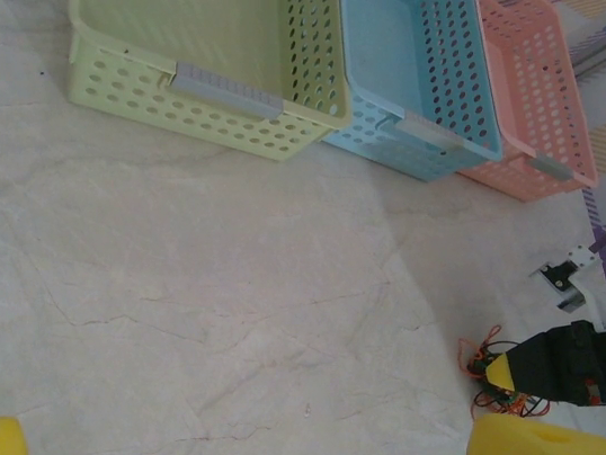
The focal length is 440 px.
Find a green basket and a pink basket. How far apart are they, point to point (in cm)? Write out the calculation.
Green basket: pixel (205, 95), depth ≈ 29.0 cm
Pink basket: pixel (547, 160), depth ≈ 48.7 cm
Difference across the image ≈ 36.4 cm
Depth difference = 48.7 - 29.0 = 19.7 cm
Straight-line distance = √(difference across the image² + depth difference²) = √(36.4² + 19.7²) = 41.4 cm
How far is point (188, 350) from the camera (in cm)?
31.7
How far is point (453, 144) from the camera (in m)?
0.408
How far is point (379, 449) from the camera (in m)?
0.376
